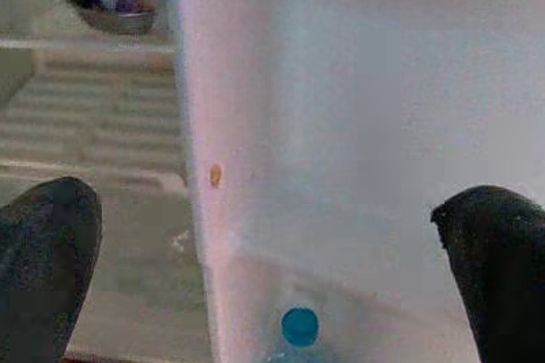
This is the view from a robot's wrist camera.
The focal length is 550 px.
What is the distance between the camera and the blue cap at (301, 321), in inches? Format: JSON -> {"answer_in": 17.3}
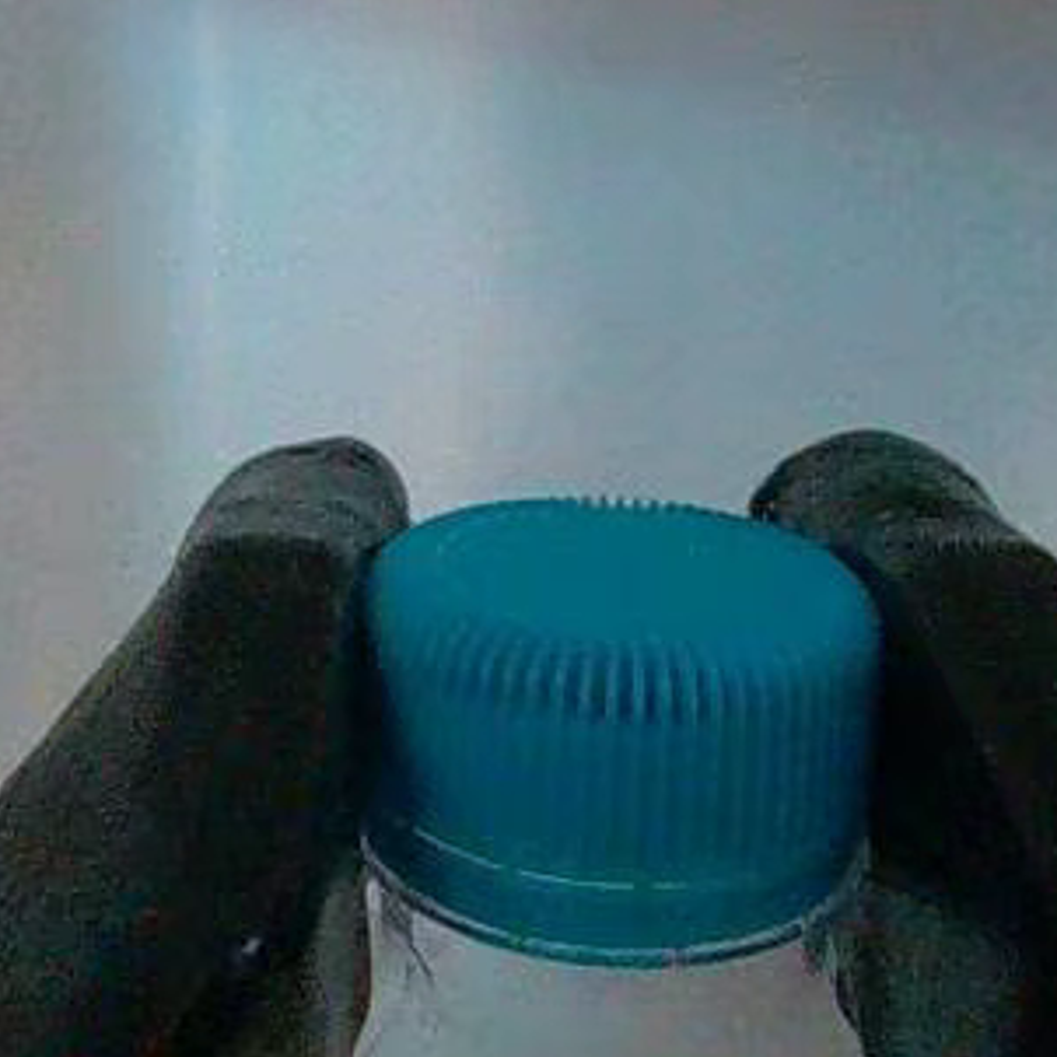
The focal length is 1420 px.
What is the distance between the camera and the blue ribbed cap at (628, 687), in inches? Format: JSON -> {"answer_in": 2.7}
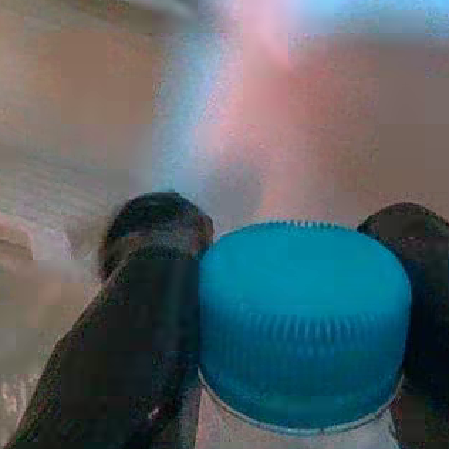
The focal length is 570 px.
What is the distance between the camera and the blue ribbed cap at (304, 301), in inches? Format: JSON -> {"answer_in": 2.7}
